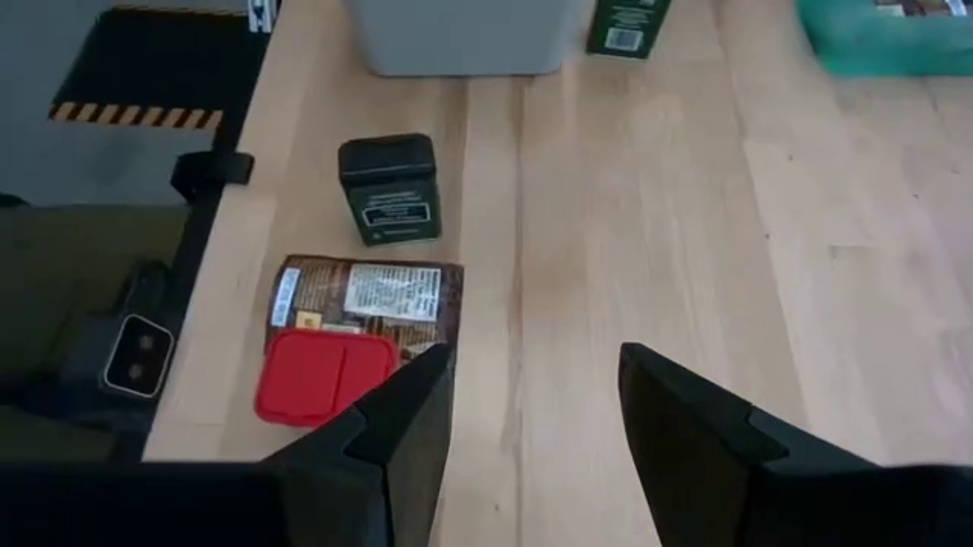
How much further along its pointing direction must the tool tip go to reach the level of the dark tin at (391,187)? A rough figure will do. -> about 8in
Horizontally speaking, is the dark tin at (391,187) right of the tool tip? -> no
